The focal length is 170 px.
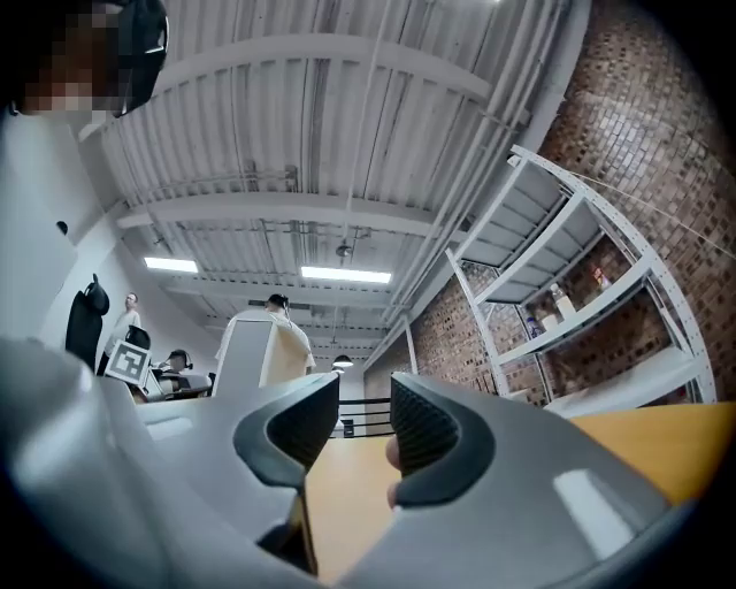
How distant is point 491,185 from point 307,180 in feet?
7.17

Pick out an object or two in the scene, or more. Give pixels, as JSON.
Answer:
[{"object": "box", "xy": [247, 350]}]

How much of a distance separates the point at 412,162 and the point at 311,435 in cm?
231.0

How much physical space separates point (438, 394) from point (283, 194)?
7.691 feet

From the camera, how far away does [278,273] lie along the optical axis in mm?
3011

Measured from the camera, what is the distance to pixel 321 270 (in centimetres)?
221.8

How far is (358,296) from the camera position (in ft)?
11.69

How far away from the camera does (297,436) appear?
0.07 meters

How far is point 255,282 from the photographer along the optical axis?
3.16 m

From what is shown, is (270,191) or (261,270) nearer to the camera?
(270,191)

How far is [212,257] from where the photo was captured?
2501mm

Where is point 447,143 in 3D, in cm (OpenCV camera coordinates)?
(92.3, -164.2, 150.4)

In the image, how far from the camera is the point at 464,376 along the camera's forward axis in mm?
1945

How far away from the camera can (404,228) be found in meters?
2.05

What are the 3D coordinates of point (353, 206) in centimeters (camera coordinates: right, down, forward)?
(-13.9, -95.4, 188.8)

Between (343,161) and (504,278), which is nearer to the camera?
(504,278)

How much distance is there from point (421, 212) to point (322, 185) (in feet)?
4.24

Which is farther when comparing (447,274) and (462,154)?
(447,274)
